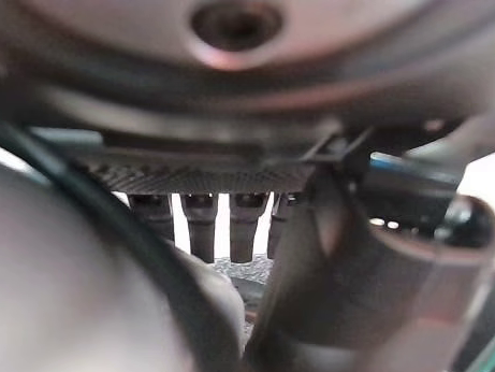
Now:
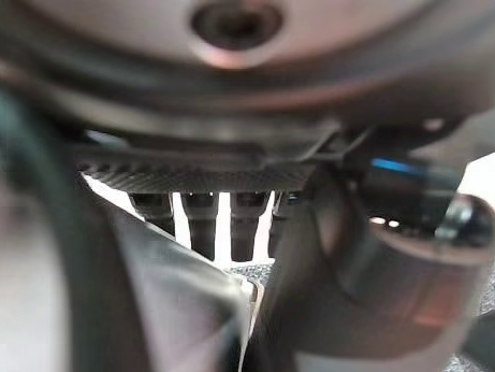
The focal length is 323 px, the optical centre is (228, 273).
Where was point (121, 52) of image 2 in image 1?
on the gripper
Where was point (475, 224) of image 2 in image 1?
on the gripper
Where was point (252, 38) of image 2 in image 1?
on the gripper
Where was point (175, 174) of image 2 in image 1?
on the gripper
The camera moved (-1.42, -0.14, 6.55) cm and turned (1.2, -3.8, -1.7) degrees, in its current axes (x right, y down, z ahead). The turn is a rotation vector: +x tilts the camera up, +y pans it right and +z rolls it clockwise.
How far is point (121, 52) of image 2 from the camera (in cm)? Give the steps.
Same point in image 1: it moves with the camera, so can't triangulate
Estimated depth ~ 4.7 cm
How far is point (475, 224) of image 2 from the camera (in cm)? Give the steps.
Same point in image 1: it moves with the camera, so can't triangulate
Estimated depth ~ 5.8 cm
